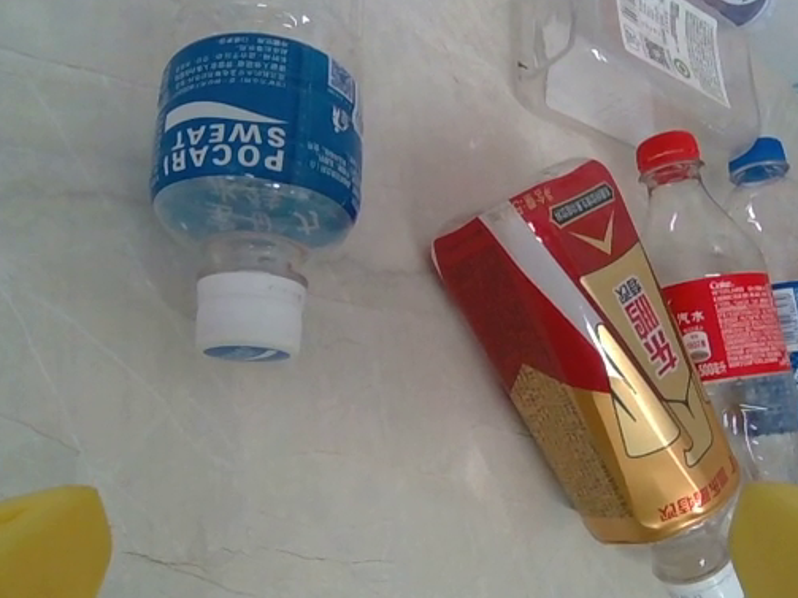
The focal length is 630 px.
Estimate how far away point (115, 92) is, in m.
0.213
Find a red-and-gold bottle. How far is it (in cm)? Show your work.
Pixel: (597, 360)
Opposite edges: (539, 449), (689, 363)
Apparent size = √((689 - 539)² + (449 - 363)²) = 173 px
True size ≈ 6.5 cm
Distance = focal length · true size / apparent size = 630 · 6.5 / 173 = 23.7 cm
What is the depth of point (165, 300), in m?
0.203
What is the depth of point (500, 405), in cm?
26.3
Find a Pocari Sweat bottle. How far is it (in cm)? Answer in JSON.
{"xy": [256, 138], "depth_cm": 16.6}
